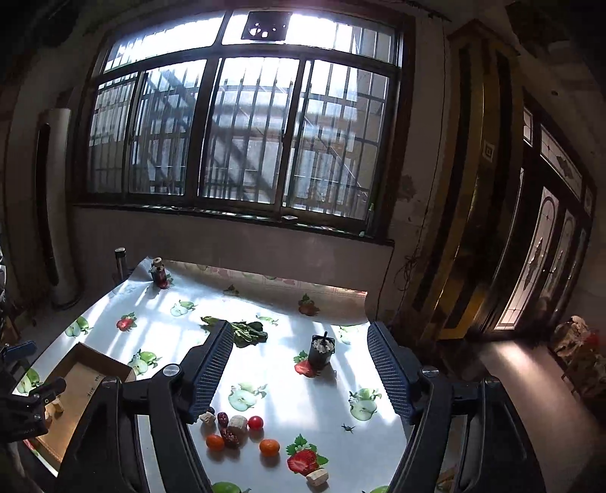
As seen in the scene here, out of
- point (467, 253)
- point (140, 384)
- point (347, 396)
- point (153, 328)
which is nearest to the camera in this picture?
point (140, 384)

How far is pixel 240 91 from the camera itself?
120.1cm

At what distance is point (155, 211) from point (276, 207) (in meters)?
0.837

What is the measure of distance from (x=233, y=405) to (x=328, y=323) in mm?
407

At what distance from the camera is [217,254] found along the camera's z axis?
1439 mm

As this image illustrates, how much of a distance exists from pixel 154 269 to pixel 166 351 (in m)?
0.372

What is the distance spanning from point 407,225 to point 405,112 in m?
0.740

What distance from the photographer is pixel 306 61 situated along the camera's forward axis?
108.3 cm

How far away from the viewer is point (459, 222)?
3.542 ft

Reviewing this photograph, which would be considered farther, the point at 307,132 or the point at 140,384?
the point at 307,132

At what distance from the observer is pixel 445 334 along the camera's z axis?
129.1 cm

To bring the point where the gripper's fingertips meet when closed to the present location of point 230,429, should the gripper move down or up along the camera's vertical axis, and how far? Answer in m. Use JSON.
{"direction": "down", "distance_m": 0.267}

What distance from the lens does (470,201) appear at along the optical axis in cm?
98.0

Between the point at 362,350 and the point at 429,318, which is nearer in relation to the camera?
the point at 362,350

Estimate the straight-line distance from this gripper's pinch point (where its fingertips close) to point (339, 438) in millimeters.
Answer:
395

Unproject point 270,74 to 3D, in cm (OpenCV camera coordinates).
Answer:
(-18.8, -122.5, 114.6)

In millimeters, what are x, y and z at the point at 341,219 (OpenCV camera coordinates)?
(272, -272, 1472)

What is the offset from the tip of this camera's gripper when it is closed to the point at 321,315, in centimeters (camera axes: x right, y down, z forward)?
(7.2, 14.1, 63.2)

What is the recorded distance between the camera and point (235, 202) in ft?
4.845

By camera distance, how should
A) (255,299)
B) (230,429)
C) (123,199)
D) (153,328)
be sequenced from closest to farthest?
(230,429), (153,328), (255,299), (123,199)

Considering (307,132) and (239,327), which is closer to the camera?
(239,327)

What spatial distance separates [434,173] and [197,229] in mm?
1570

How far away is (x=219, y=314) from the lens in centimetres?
67.7

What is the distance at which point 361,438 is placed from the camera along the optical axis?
35.6 cm

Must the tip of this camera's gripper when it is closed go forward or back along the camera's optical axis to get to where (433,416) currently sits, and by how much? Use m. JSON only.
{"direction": "back", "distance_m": 0.076}

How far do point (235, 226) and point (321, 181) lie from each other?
0.610m

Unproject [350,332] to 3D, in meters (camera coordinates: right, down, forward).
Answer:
(0.158, 0.216, 0.685)
